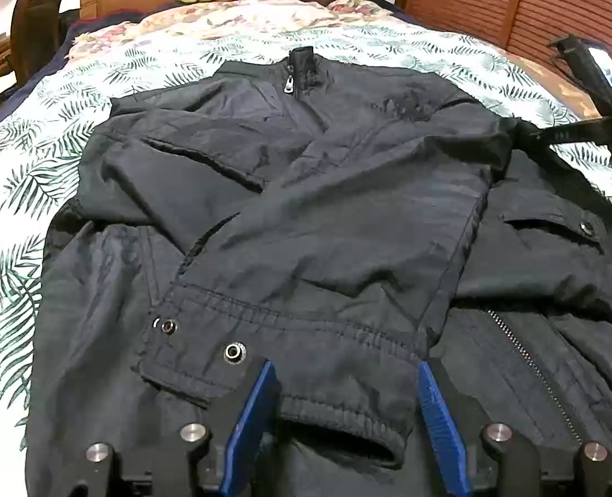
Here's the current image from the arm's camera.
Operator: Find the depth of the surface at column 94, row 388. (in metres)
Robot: ~0.132 metres
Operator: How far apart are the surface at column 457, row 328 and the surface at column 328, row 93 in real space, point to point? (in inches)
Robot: ~14.5 inches
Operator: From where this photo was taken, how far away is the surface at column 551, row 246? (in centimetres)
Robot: ~18.9 centimetres
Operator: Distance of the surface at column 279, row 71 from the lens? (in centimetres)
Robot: ~44.3 centimetres
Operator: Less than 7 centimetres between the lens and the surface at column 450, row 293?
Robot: nope
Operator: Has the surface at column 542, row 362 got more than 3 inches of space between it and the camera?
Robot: yep
